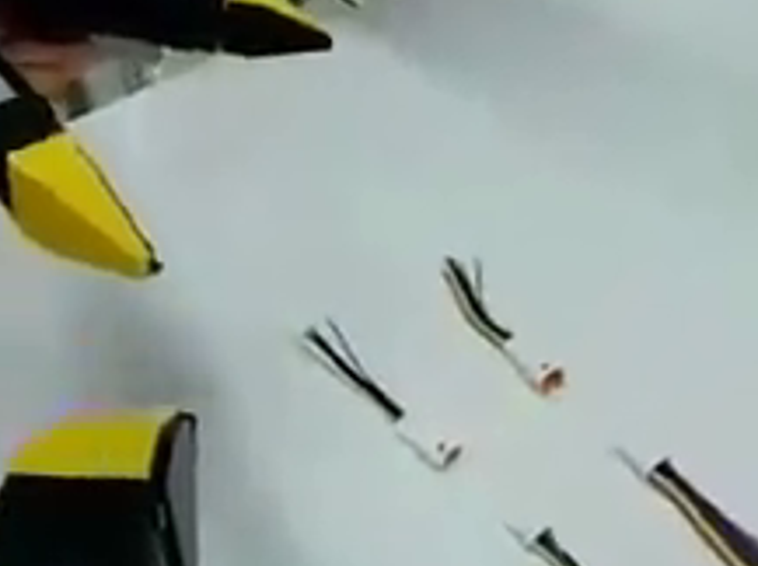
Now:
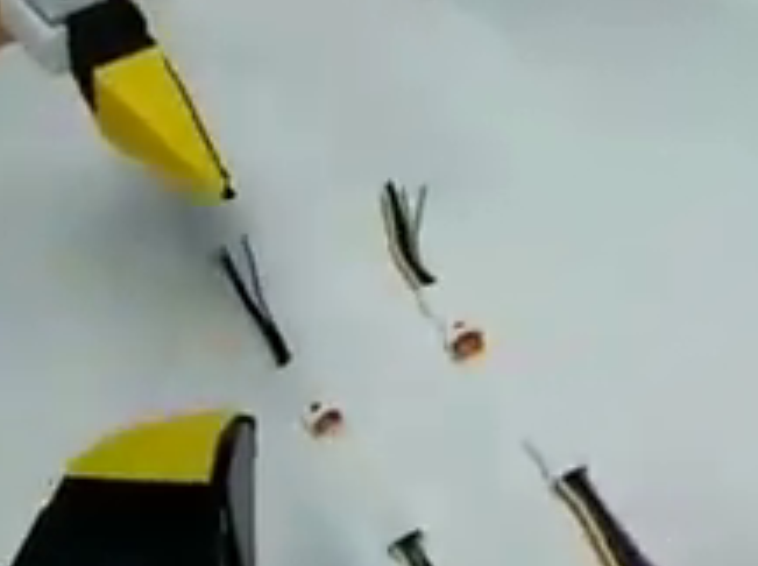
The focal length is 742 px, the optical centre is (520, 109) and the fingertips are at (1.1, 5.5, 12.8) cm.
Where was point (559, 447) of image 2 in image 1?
[646, 450]
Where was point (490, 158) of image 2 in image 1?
[528, 226]
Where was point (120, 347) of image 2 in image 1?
[233, 418]
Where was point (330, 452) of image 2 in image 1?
[455, 479]
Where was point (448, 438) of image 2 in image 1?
[551, 455]
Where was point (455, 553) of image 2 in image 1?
[581, 541]
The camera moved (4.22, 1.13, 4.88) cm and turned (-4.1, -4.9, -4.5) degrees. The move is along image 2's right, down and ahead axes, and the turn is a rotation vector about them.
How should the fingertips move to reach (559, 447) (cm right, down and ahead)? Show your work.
Same point in image 1: (646, 450)
Lens distortion: noticeable, but triangulation still works here
Without the rotation = (646, 450) rotated by (4.1, 4.9, 4.5) degrees = (683, 404)
Disparity in x = 683 - 559 = 124 px
Pixels from centre = 683 - 520 = 163 px
Depth = (focal length · move right - pixels from centre · move ahead) / disparity = (742 · 4.22 - 163 · 4.88) / 124 = (3131.24 - 795.44) / 124 = 2335.8 / 124 = 18.8 cm
Right of the camera ≈ 1.1 cm
Down from the camera ≈ 9.3 cm
Offset = (right, down, depth) - fingertips = (1.1, 9.3, 18.8) - (1.1, 5.5, 12.8) = (0.0, 3.8, 6.0) cm
Between the fingers? no
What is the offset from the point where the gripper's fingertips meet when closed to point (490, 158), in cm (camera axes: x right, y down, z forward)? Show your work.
Same point in image 1: (528, 226)
Lens distortion: small
Without the rotation = (528, 226) rotated by (4.1, 4.9, 4.5) degrees = (584, 175)
Disparity in x = 584 - 490 = 94 px
Pixels from centre = 584 - 520 = 64 px
Depth = (focal length · move right - pixels from centre · move ahead) / disparity = (742 · 4.22 - 64 · 4.88) / 94 = (3131.24 - 312.32) / 94 = 2818.92 / 94 = 30.0 cm
Right of the camera = (x - centre x) · depth / focal length = (490 - 520) · 30.0 / 742 = -1.2 cm
Down from the camera = (y - centre y) · depth / focal length = (158 - 109) · 30.0 / 742 = 2.0 cm
Offset = (right, down, depth) - fingertips = (-1.2, 2.0, 30.0) - (1.1, 5.5, 12.8) = (-2.3, -3.5, 17.2) cm
Between the fingers? no
